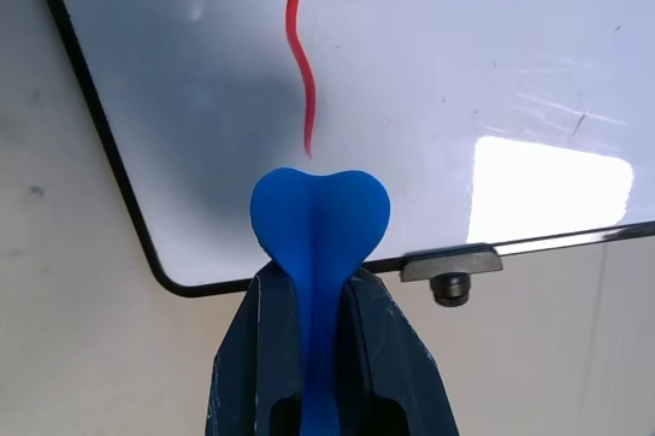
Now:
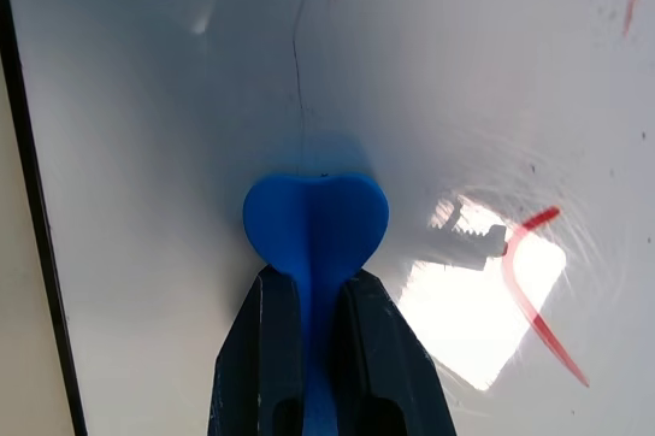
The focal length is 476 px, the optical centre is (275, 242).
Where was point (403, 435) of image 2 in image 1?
on the gripper
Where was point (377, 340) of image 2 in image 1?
on the gripper
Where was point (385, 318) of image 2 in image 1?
on the gripper
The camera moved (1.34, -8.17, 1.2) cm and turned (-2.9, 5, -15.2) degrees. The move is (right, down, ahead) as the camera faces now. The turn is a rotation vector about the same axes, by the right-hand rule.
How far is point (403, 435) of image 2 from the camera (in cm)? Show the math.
Same point in image 1: it moves with the camera, so can't triangulate
Depth ≈ 7.5 cm
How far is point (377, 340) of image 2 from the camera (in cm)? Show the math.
Same point in image 1: it moves with the camera, so can't triangulate
Depth ≈ 9.1 cm
